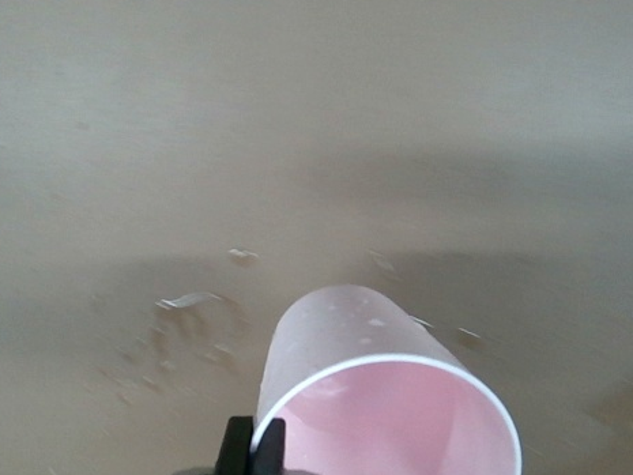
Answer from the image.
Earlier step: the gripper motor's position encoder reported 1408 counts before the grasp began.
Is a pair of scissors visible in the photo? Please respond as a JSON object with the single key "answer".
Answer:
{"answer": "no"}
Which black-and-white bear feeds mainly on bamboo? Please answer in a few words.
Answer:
The giant panda
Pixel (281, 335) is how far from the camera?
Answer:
roughly 7.9 inches
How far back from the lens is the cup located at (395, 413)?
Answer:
roughly 8.5 inches
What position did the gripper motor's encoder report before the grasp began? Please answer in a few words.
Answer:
1408 counts
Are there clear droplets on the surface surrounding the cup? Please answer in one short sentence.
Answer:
Yes, clear droplets are visible on the surface.
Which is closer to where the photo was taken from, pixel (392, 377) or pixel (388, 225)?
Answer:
pixel (392, 377)
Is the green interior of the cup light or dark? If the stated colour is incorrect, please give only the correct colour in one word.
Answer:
Pink
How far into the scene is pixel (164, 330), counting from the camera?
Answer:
roughly 12.9 inches
